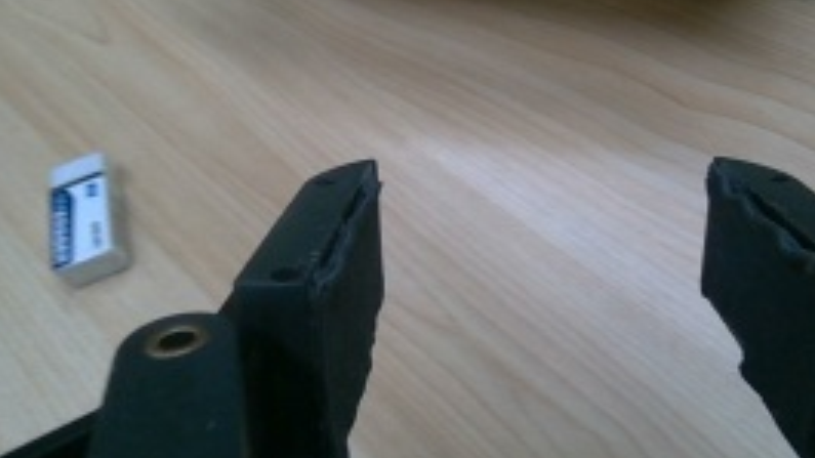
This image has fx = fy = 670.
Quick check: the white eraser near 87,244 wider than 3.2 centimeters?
No.
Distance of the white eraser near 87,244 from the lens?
197 millimeters.
